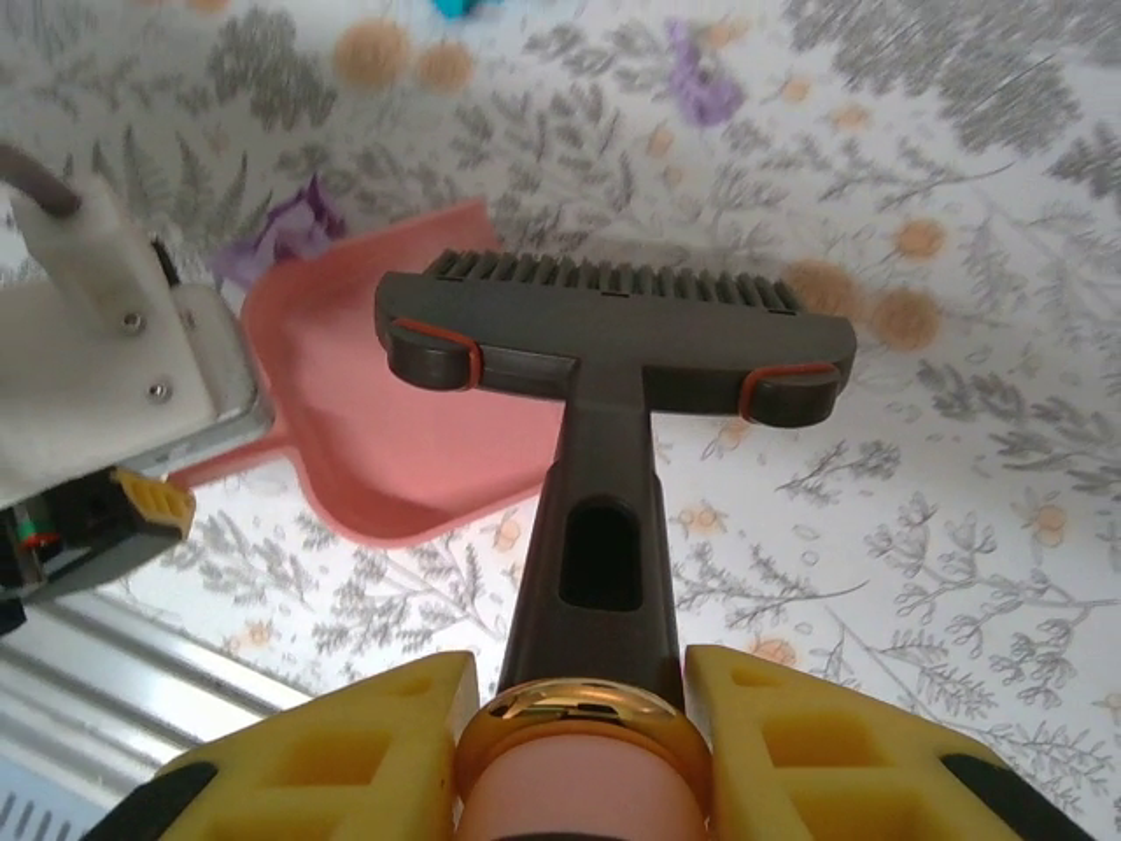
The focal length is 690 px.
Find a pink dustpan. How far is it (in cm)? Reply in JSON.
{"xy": [394, 412], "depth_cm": 31.6}
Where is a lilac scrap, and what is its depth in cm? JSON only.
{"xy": [282, 237], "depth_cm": 34.3}
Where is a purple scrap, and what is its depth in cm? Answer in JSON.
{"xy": [701, 79], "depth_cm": 33.3}
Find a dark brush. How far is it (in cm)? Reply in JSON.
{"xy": [613, 323], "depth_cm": 19.5}
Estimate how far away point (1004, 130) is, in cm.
31.2
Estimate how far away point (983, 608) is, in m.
0.289
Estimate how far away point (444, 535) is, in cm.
32.2
